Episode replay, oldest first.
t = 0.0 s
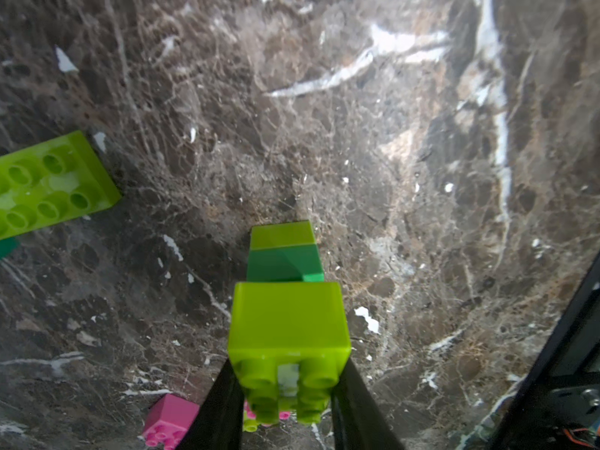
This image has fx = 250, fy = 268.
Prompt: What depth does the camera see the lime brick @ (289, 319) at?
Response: 0.070 metres

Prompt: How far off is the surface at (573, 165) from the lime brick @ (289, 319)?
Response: 0.161 metres

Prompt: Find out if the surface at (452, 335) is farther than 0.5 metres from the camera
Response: no

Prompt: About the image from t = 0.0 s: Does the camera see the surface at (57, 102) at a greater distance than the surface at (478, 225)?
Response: no

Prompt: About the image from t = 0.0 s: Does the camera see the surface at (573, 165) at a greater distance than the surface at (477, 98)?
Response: yes

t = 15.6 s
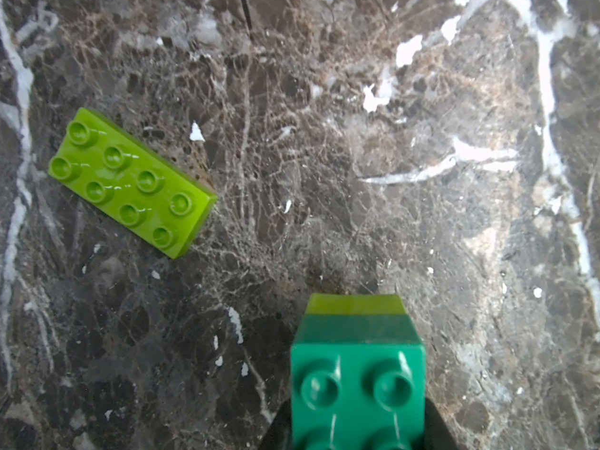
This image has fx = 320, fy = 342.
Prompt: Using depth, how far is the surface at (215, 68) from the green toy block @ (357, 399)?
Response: 0.138 metres

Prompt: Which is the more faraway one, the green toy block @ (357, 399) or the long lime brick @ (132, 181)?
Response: the long lime brick

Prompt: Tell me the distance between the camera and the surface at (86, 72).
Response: 0.159 metres

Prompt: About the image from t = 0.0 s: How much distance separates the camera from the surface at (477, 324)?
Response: 0.193 metres

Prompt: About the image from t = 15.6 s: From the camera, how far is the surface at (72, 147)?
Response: 0.154 metres

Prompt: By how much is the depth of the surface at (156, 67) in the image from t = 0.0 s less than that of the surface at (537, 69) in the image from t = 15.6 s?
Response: 0.035 metres

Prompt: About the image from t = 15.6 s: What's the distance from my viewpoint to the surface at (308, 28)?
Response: 0.141 metres

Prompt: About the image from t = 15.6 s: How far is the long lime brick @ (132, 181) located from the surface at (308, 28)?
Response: 0.098 metres

